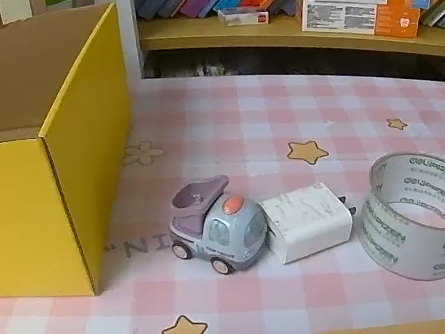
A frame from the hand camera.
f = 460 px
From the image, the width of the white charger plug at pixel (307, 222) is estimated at 5.5 centimeters.
